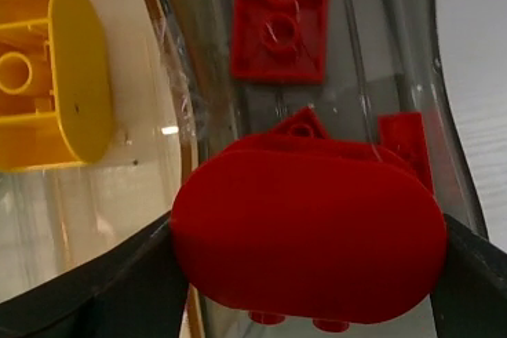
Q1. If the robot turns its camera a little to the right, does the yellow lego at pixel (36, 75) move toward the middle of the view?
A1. No.

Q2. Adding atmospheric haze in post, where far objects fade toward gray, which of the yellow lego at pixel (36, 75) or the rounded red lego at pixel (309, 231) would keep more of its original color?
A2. The rounded red lego.

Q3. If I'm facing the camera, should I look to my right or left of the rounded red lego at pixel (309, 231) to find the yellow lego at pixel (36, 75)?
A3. Right.

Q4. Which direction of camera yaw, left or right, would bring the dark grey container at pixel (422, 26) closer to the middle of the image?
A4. Right.

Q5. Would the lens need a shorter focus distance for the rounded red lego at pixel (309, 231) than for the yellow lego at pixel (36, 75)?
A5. Yes.

